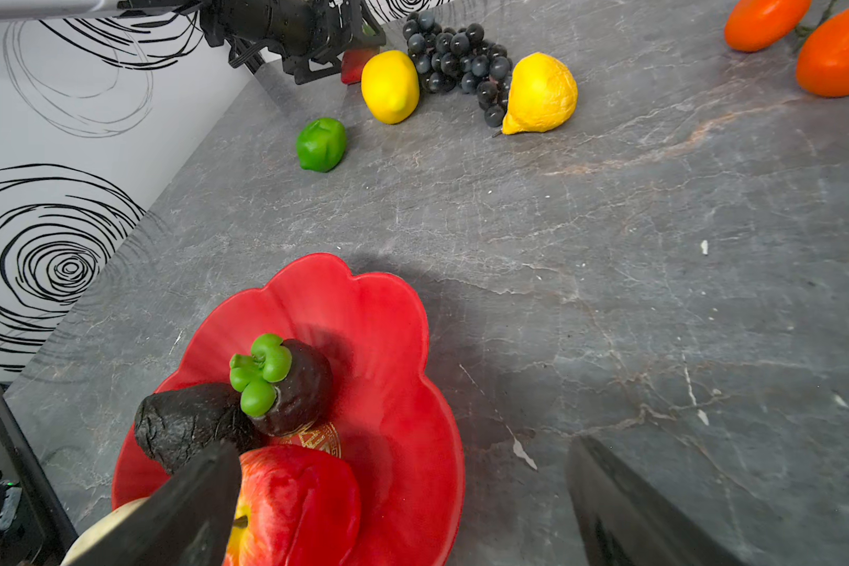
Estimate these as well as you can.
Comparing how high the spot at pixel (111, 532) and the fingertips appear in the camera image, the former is lower.
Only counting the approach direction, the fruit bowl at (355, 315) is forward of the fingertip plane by 14.8 centimetres.
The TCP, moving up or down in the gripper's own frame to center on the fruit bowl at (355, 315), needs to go 6.3 centimetres down.
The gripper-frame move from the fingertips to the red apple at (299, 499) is 4.7 centimetres left, 8.3 centimetres down and 3.9 centimetres forward.
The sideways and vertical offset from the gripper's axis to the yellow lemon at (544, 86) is 11.1 centimetres right and 7.5 centimetres up.
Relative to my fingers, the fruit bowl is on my left.
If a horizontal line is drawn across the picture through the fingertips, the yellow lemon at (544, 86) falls above it.
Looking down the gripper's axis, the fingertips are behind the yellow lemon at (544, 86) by 22.7 centimetres.
